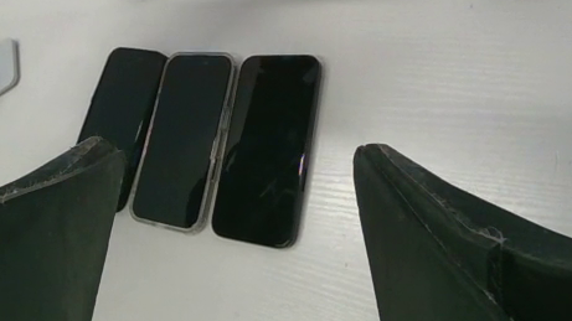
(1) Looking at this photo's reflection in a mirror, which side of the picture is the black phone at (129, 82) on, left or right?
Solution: right
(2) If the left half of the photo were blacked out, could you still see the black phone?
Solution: no
